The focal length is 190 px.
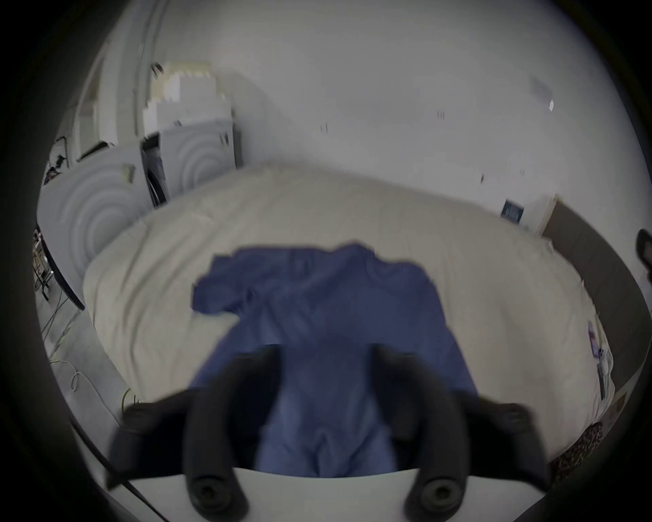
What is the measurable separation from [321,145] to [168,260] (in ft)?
3.35

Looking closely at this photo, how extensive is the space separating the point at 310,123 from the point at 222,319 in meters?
1.14

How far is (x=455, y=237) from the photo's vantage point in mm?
518

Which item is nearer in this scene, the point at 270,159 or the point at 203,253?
the point at 203,253

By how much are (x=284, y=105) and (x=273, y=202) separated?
841 mm

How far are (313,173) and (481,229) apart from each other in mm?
808

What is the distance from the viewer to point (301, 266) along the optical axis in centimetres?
35.1

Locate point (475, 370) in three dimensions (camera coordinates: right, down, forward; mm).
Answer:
(236, 172, 211)

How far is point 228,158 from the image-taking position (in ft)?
3.40

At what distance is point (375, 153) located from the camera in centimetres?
95.5

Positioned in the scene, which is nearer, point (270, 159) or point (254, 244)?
point (254, 244)

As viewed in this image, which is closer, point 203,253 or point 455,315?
point 455,315

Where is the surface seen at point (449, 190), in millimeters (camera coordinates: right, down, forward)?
(715, -417, 928)

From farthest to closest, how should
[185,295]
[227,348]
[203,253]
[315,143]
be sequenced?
1. [315,143]
2. [203,253]
3. [185,295]
4. [227,348]

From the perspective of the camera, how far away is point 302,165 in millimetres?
1050

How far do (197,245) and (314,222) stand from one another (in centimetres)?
30.4

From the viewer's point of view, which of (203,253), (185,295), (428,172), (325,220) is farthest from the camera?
(428,172)

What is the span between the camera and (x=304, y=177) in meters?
0.84

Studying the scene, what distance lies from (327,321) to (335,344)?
0.128 feet

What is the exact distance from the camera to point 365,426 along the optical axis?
0.528 ft

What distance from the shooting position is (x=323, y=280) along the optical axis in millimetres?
324

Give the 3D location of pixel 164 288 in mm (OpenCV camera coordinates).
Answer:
(-320, 52, 289)

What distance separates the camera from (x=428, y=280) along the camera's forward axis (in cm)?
35.2
